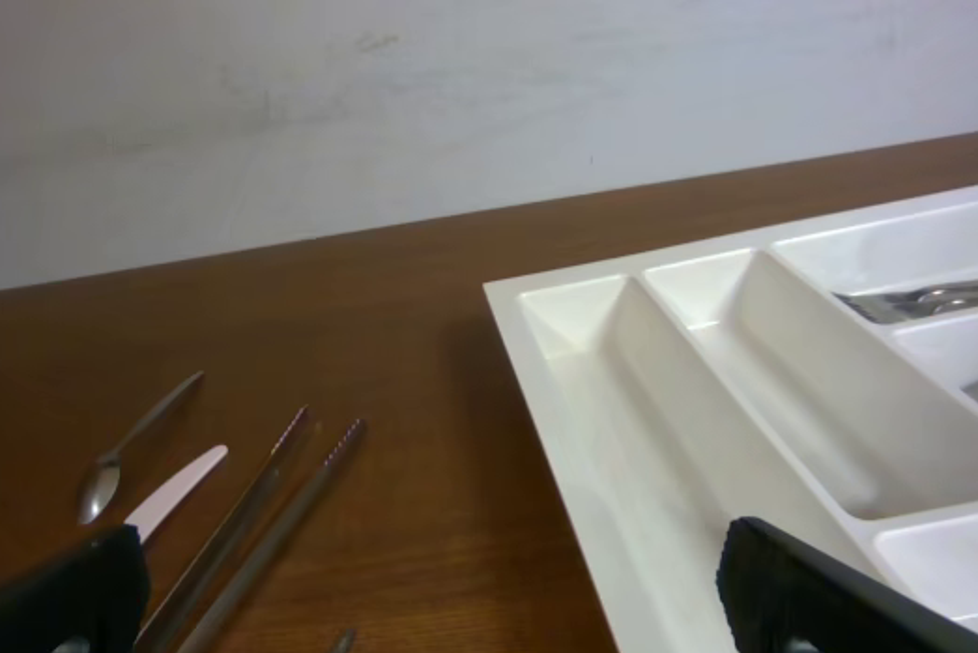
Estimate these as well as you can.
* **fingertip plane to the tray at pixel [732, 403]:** 171mm
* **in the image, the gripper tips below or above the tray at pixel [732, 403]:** below
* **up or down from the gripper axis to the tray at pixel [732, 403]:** down
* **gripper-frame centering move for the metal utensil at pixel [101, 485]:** 199mm left, 163mm down
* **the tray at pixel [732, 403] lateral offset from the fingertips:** 138mm right
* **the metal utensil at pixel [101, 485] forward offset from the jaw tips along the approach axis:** 211mm
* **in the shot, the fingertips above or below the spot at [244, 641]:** above
